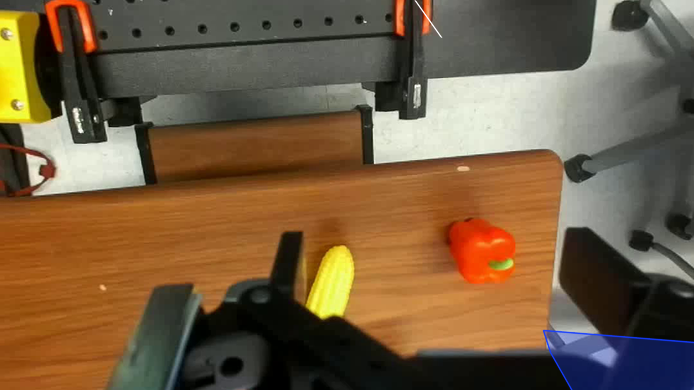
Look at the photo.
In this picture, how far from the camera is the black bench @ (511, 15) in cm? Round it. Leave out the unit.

44

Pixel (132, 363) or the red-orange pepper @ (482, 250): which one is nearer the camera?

pixel (132, 363)

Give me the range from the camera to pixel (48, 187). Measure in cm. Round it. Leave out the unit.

112

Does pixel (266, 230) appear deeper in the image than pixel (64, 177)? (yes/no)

No.

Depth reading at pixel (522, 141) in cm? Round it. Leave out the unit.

127

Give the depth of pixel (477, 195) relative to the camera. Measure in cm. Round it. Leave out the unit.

42

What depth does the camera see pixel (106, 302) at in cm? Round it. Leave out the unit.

40

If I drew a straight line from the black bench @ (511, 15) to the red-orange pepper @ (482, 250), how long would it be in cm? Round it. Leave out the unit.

22

